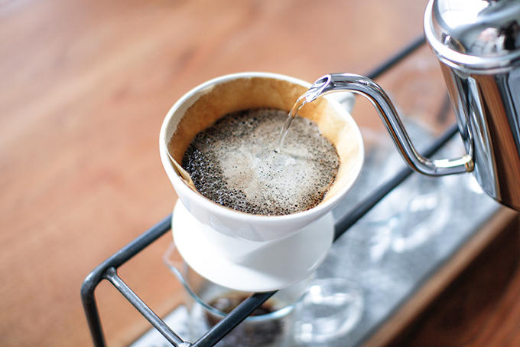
Tell me the width of the paper coffee filter in the real world. -> It's about 0.105 meters across.
Say the depth of the paper coffee filter. -> The camera is 0.386 meters from the paper coffee filter.
